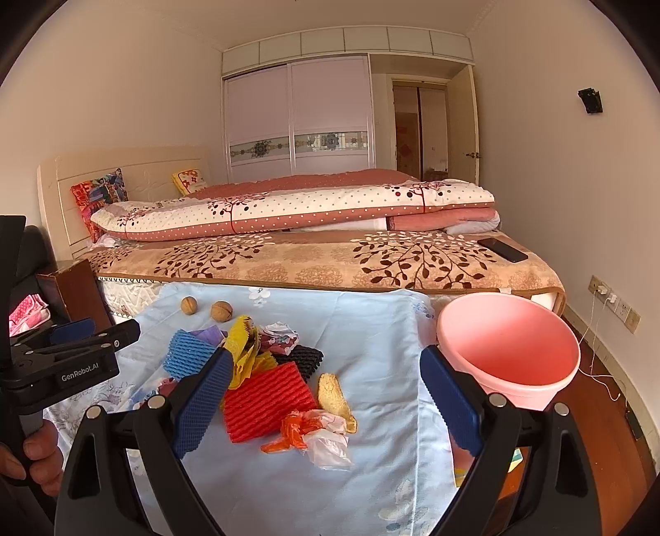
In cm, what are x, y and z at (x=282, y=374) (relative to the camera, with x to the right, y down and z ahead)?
(-4.5, 9.3, 23.5)

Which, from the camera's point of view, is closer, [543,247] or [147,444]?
[147,444]

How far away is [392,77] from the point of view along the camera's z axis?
241.8cm

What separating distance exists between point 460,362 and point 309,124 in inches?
110.50

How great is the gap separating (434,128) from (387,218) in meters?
3.234

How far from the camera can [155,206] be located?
1.174m

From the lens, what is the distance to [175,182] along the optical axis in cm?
173.3

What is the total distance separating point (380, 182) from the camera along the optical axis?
141.3 cm

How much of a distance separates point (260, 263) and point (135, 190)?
151.8 cm

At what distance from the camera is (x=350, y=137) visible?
2.382m

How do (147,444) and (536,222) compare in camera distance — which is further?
(536,222)

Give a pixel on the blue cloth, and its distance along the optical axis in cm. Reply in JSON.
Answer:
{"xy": [371, 330], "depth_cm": 36.2}

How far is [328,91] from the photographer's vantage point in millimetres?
2185

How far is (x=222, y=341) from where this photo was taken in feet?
0.893

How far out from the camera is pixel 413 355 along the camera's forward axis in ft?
0.947

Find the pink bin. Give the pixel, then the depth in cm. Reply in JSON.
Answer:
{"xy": [509, 342], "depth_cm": 34.8}

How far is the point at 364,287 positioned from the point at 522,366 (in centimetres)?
35.8

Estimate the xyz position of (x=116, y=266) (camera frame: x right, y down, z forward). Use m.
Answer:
(-0.799, -0.050, 0.712)
